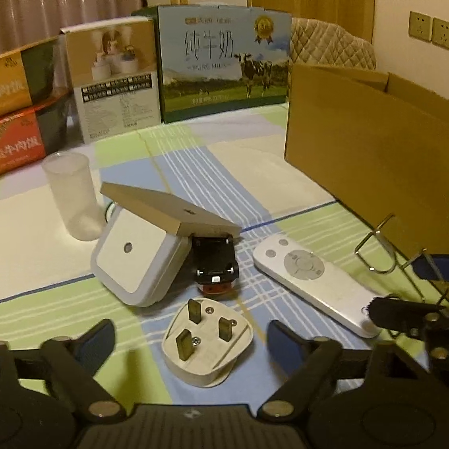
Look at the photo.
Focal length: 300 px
Query: Counting items across the picture from one side, which side, left or right, should you count from for the white three-pin plug to be counted before the remote?
Result: left
Query: After rotating the image a quarter turn to the left, would the white three-pin plug sit below or above the white night light?
Result: above
Query: If this photo were rotated 180 degrees, would the white night light end up to the left or right of the remote?
Result: right
